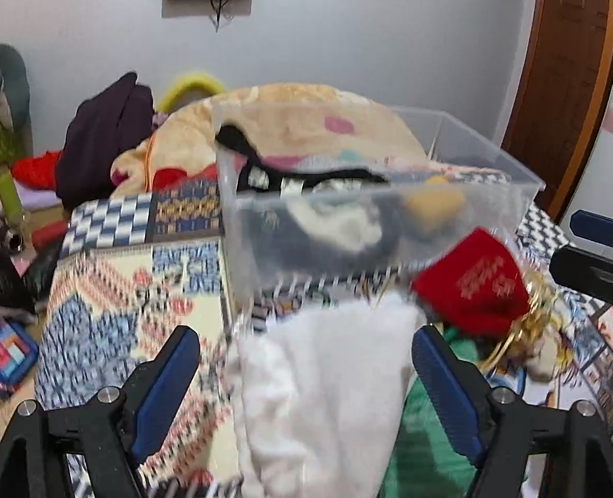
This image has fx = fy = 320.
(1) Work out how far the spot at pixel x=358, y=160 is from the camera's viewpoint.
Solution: About 33.1 cm.
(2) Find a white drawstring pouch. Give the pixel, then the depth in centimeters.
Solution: x=321, y=408, 10.7 cm
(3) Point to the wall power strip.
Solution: Not in view.
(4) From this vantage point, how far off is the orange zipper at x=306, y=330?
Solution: Not in frame.
